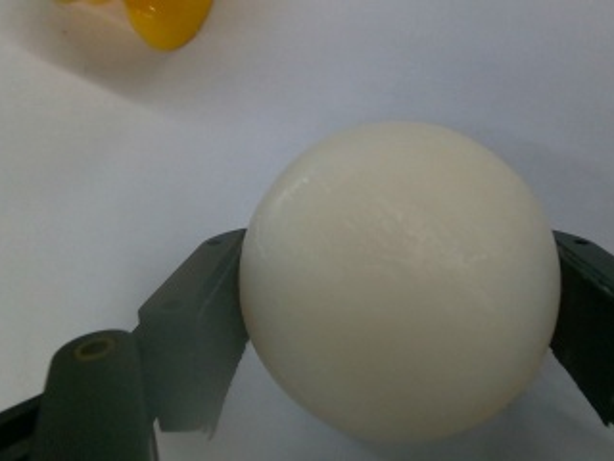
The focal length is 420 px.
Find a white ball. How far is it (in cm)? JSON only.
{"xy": [400, 273], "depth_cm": 7.1}
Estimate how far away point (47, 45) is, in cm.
18.1
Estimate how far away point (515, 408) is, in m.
0.121
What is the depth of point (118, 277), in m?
0.150
